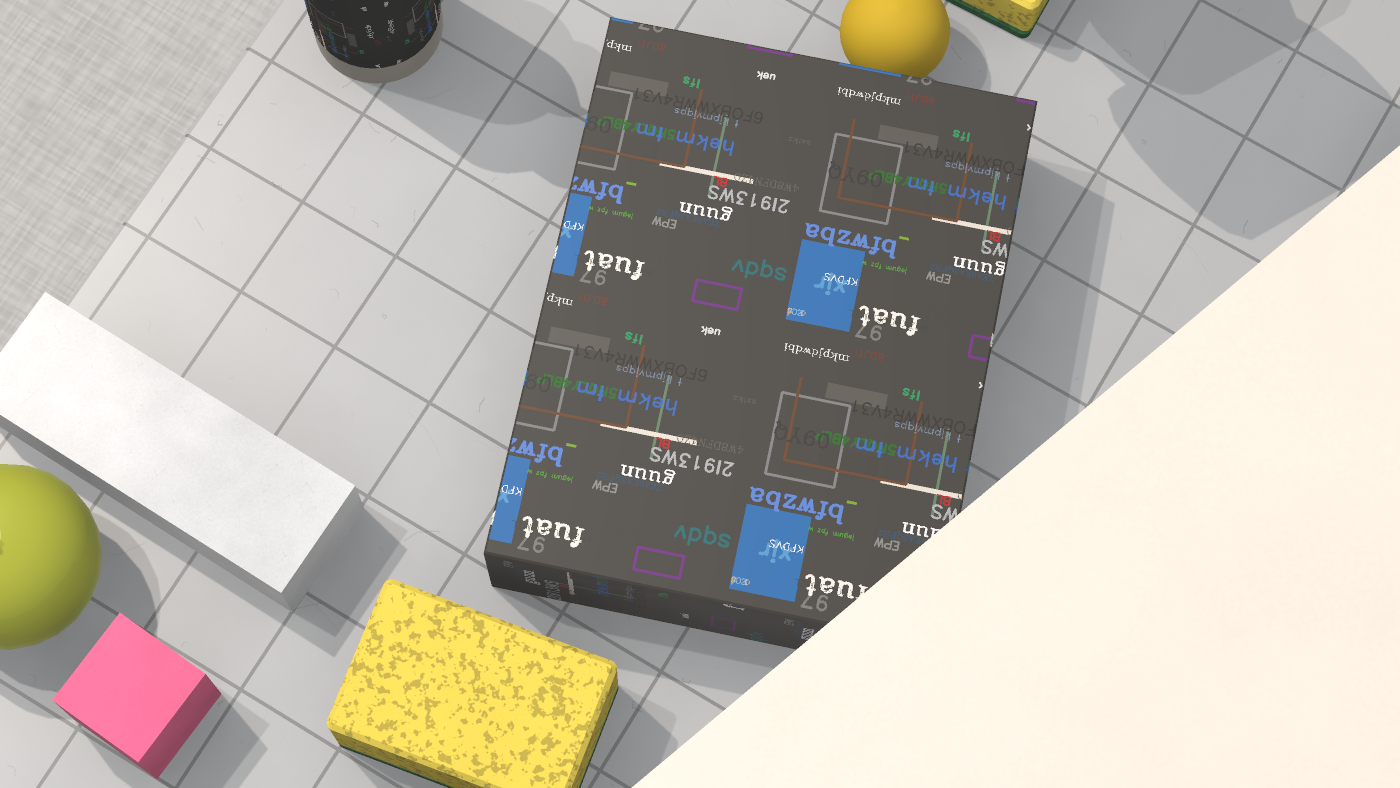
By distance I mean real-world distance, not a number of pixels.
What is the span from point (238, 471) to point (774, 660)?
0.685 feet

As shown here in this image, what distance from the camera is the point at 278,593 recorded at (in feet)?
3.34

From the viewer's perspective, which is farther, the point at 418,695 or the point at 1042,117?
the point at 1042,117

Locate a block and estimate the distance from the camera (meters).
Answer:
(172, 452), 1.026 meters

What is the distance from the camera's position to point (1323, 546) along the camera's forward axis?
425 millimetres

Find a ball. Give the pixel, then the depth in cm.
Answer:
(895, 35), 107.1 cm

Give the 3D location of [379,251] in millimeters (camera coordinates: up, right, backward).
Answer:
(55, -124, -1085)

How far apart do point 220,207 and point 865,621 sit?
709 mm

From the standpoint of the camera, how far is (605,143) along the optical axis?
104.1cm

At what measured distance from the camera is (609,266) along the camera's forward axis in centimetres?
102.7

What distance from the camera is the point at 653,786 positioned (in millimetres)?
413

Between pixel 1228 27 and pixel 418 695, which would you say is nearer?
pixel 418 695

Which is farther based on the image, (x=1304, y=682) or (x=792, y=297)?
(x=792, y=297)

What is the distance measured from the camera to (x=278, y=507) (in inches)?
40.20

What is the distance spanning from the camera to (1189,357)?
43.4cm

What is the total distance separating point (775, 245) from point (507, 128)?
5.28 inches

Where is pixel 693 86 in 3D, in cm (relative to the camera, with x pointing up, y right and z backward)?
(11.5, -0.2, -104.8)

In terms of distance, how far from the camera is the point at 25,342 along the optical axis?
1.04 metres
